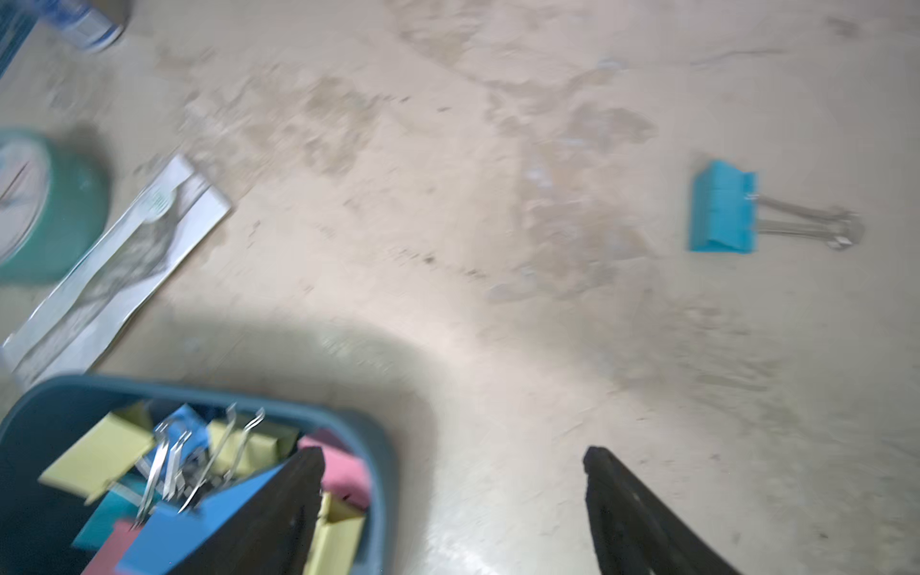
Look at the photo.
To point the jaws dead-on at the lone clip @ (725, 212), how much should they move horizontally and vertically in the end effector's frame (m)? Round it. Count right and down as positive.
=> [0.17, -0.04]
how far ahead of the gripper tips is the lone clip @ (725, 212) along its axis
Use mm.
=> 138
